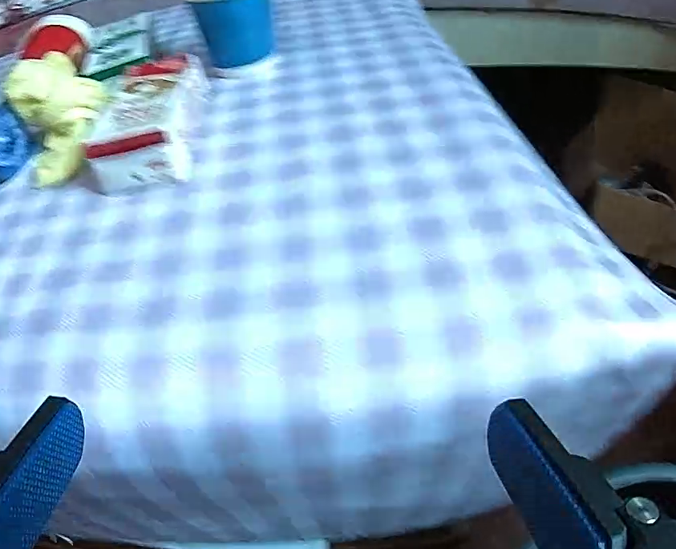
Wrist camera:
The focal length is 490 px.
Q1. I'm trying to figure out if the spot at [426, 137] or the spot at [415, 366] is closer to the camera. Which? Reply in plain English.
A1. Looking at the spot at [426, 137] and the spot at [415, 366], the camera sits closer to the spot at [415, 366].

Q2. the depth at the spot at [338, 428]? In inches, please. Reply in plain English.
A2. Relative to the camera, the spot at [338, 428] sits at a depth of 6.7 inches.

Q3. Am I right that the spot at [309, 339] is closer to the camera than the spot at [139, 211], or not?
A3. Yes.

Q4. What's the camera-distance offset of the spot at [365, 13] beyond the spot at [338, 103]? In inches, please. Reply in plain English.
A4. Taking the spot at [338, 103] as the reference, the spot at [365, 13] is farther away by 4.8 inches.

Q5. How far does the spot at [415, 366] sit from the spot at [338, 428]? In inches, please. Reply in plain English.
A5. A string stretched from the spot at [338, 428] to the spot at [415, 366] would measure 1.4 inches.

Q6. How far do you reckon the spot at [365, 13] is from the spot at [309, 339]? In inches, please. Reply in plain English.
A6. As the crow flies, the spot at [365, 13] to the spot at [309, 339] is 14.1 inches.

